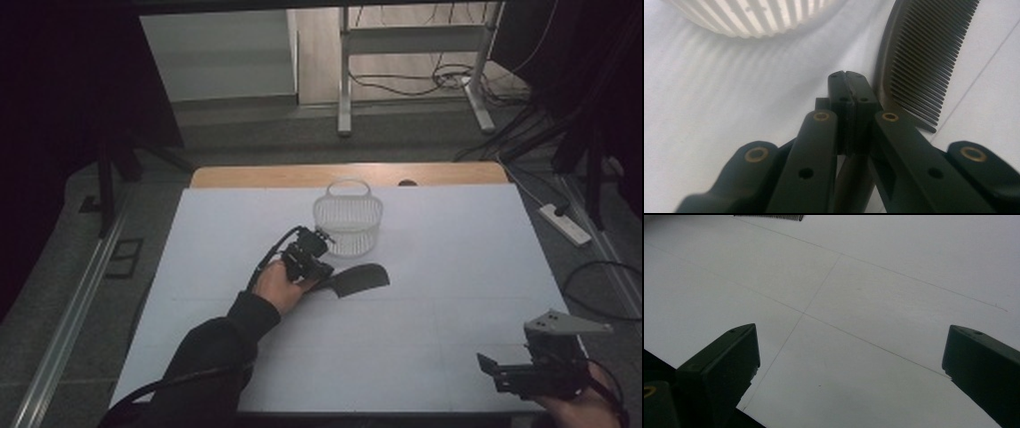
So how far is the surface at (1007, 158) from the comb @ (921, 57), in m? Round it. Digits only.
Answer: 0.08
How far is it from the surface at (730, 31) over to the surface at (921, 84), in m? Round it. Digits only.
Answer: 0.11
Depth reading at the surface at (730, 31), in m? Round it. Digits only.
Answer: 0.09
